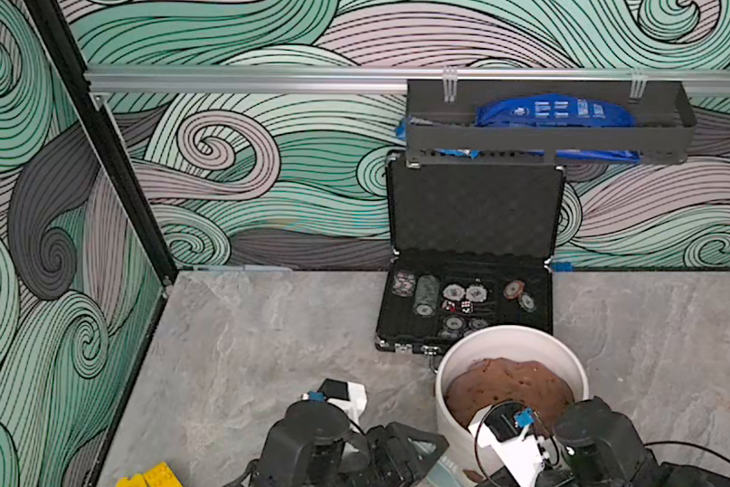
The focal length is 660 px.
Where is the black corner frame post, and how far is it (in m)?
(150, 242), 1.195 m
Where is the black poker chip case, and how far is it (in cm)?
(473, 241), 117.9 cm
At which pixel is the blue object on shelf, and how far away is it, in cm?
(492, 113), 94.9 cm
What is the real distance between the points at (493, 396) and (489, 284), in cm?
32.9
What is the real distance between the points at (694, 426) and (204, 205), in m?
0.907
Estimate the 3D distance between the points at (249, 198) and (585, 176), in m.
0.589
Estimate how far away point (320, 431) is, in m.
0.558
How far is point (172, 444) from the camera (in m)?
0.999
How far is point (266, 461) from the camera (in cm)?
55.3
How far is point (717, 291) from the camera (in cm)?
121.2
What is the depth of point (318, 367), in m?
1.095
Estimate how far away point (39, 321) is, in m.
0.897
